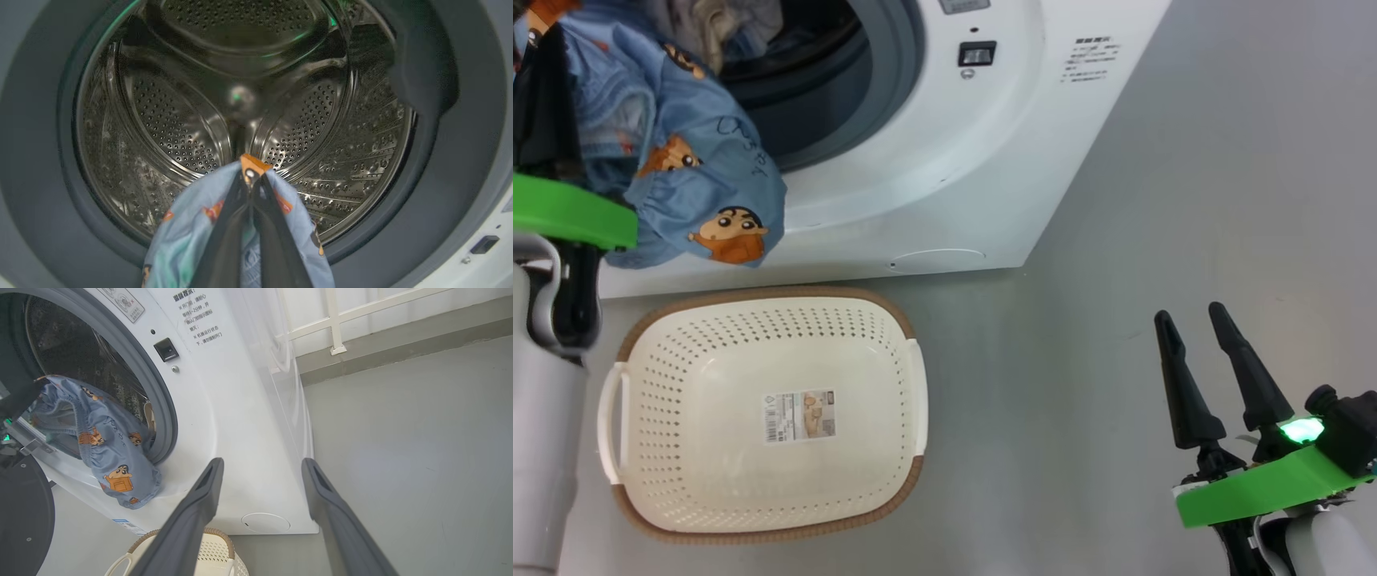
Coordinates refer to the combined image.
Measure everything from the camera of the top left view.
camera range to pixel (459,271) ... 149 mm
sensor-to-pixel (378,201) distance ... 235 mm
front-most of pixel (110,278), pixel (117,233) ... pixel (110,278)
